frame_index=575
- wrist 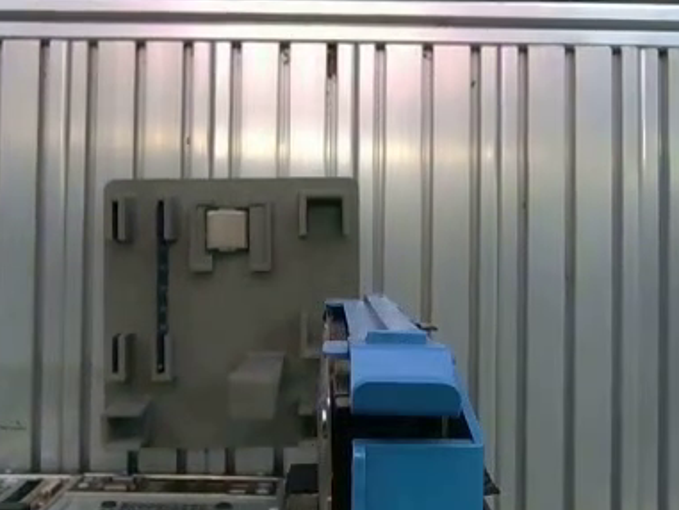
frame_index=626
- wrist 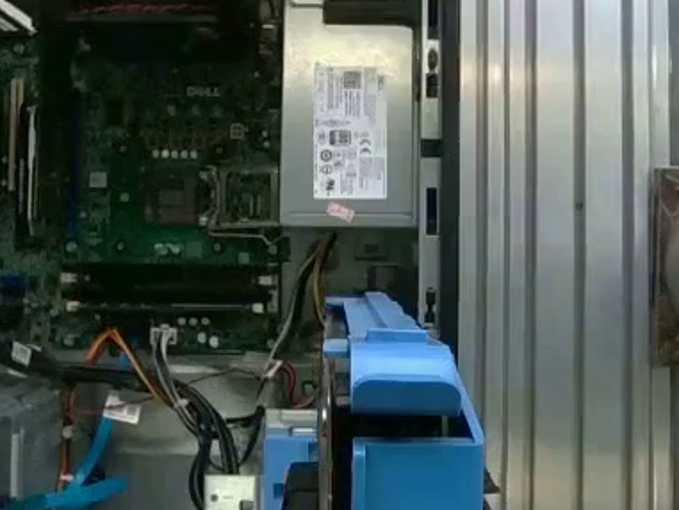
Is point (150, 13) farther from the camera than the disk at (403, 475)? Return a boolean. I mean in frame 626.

true

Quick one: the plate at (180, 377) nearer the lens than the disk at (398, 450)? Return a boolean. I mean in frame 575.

false

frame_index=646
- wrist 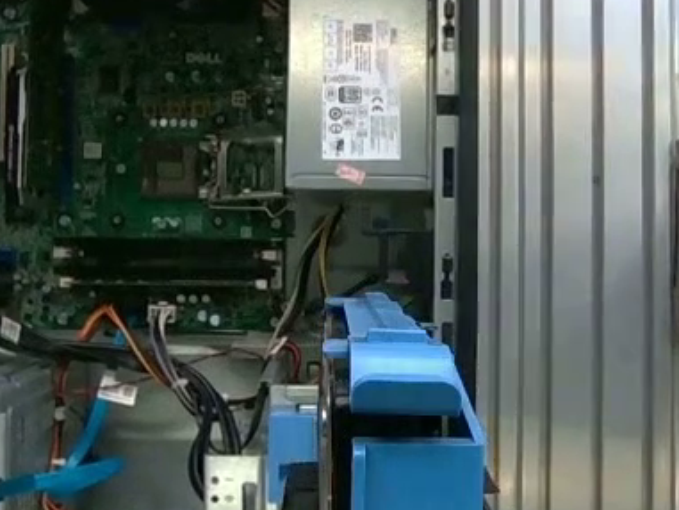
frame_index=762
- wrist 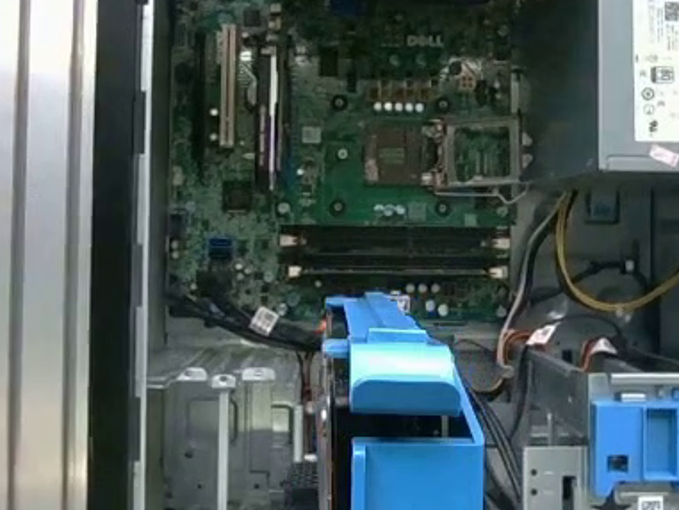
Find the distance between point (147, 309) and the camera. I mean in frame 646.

It's about 50.6 cm away.

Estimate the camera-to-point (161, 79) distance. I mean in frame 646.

Depth: 51.9 cm.

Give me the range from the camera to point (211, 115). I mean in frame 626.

Looks like 54.6 cm.

